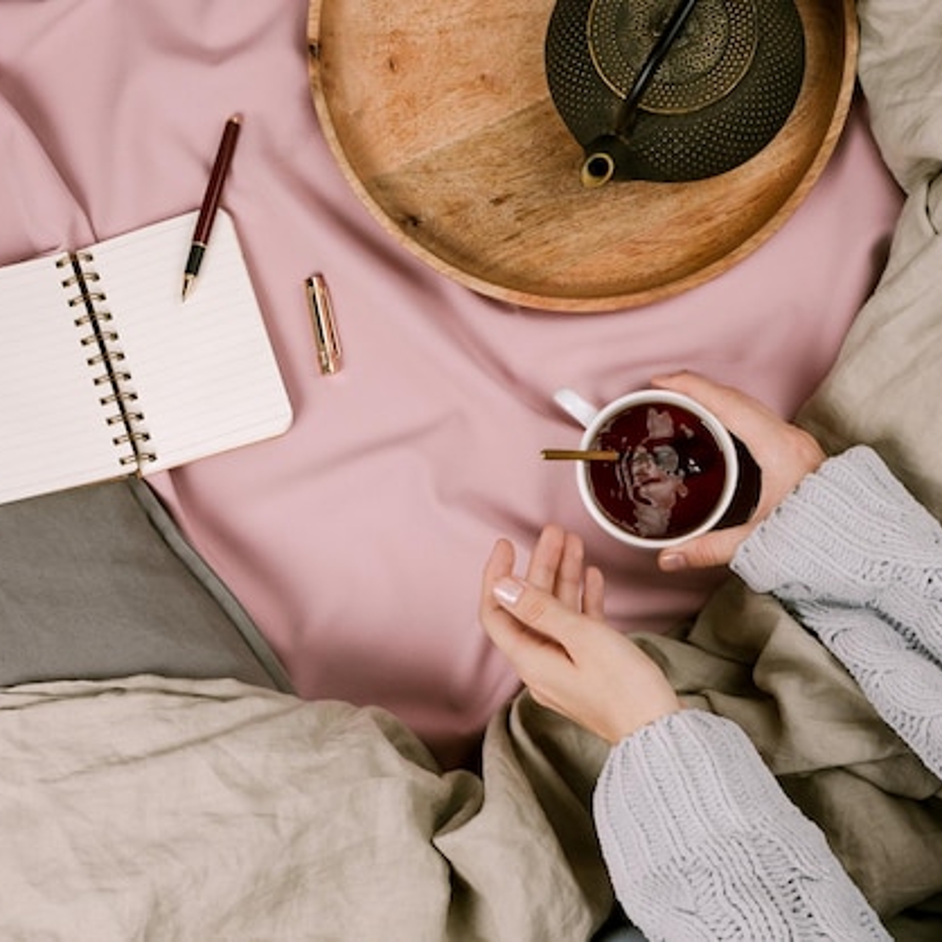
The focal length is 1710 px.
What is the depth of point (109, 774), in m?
0.940
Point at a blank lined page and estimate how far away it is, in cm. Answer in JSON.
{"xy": [192, 341], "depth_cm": 103.7}
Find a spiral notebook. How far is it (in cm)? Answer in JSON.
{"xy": [100, 361], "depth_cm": 103.2}
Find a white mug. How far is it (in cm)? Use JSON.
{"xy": [654, 472], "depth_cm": 99.1}
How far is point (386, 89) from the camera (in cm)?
101.6
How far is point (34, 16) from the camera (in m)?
1.064
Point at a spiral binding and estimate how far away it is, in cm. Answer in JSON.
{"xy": [107, 359], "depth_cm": 103.3}
